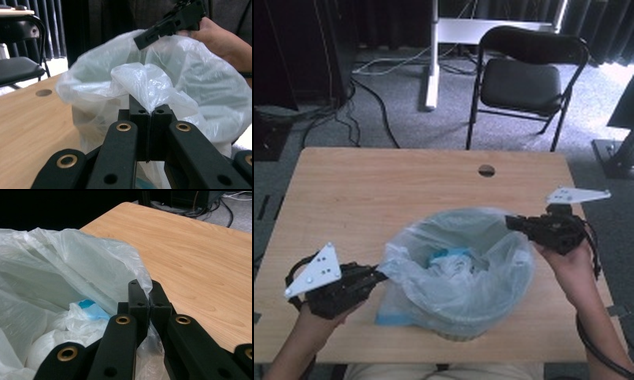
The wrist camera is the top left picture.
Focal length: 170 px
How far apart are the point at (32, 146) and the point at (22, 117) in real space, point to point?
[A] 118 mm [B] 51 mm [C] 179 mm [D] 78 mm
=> A
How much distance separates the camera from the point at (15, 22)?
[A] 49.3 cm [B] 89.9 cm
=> B
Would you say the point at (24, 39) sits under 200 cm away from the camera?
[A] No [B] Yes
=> B
